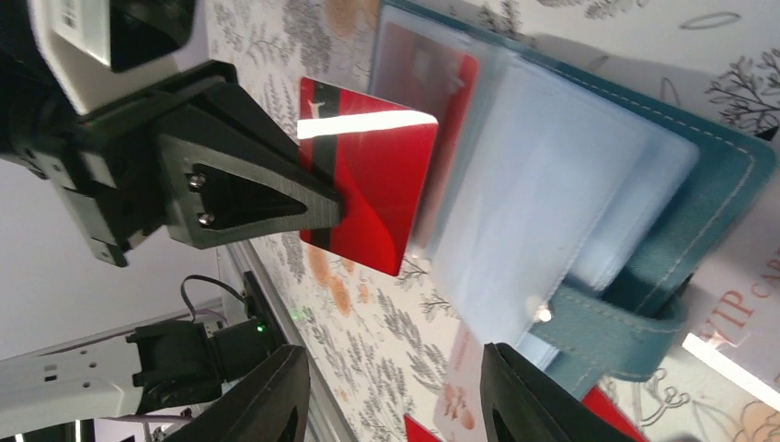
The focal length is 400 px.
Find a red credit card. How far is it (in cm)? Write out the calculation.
Position in the image: (372, 175)
Opposite edges: (304, 164), (421, 196)
Size in pixels = sqrt((421 - 304)^2 + (196 - 164)^2) = 121 px
Real size: about 5.2 cm
Distance = focal length * real size / size in pixels = 400 * 5.2 / 121 = 17.2 cm
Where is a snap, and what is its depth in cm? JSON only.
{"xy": [598, 318], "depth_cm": 10.9}
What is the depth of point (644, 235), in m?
0.099
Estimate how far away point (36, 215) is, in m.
0.550
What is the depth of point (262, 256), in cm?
47.9
